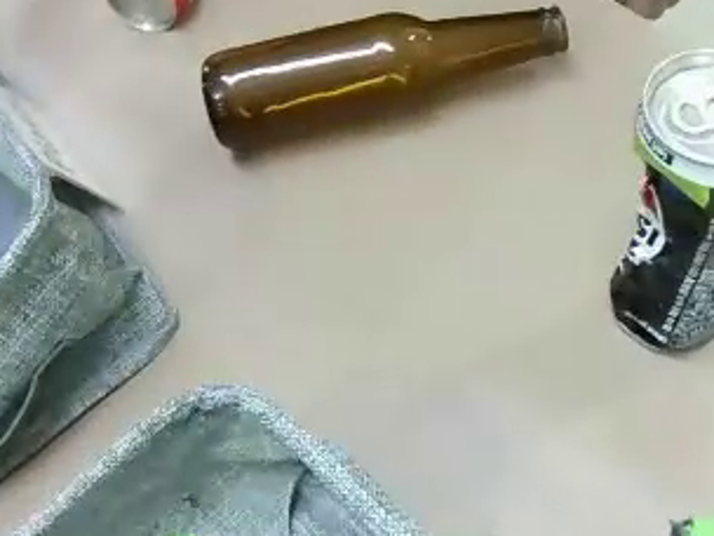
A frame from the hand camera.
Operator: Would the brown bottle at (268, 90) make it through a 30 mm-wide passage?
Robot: no
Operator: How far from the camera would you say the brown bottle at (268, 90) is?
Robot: Somewhere near 420 mm.
